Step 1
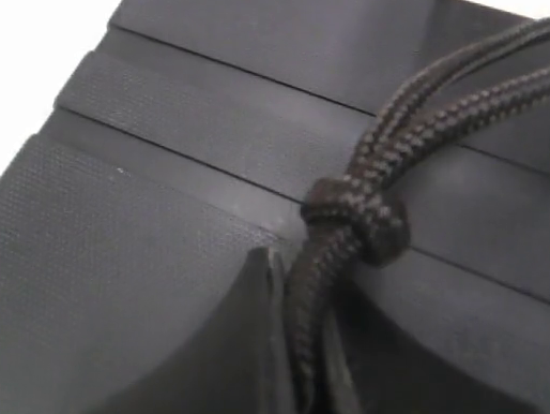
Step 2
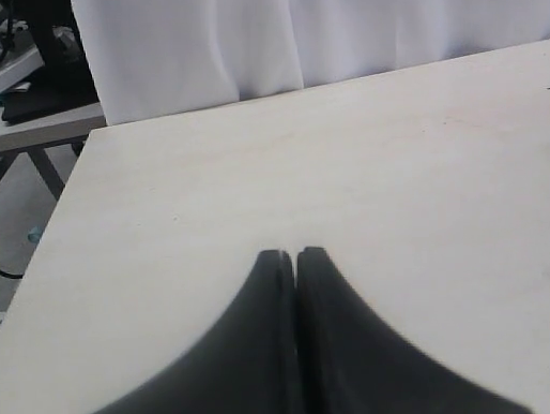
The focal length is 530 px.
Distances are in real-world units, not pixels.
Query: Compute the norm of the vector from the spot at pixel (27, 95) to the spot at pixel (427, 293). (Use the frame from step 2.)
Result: It's about 0.677 meters.
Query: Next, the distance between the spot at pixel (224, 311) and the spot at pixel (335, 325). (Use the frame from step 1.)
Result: That's roughly 0.019 meters.
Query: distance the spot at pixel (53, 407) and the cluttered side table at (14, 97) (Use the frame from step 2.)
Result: Best guess: 0.580 meters.
